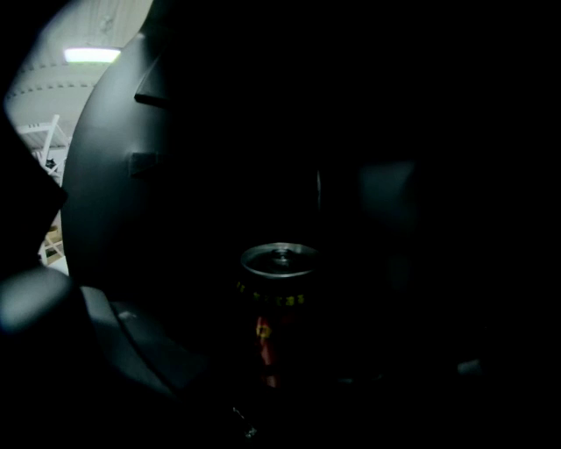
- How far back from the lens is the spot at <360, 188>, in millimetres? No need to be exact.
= 202
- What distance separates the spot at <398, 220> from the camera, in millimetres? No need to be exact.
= 167
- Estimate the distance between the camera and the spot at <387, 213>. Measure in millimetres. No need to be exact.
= 178
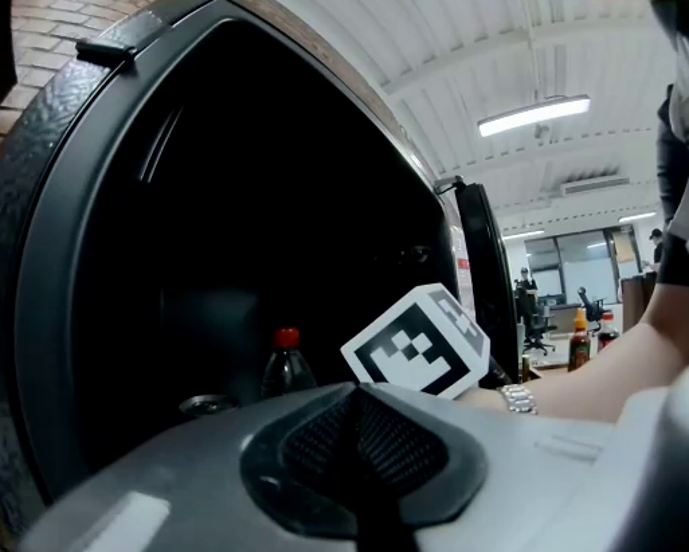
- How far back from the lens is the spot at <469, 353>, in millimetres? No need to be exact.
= 94
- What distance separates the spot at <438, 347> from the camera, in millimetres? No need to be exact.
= 103
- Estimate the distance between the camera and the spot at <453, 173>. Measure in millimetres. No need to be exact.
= 2656
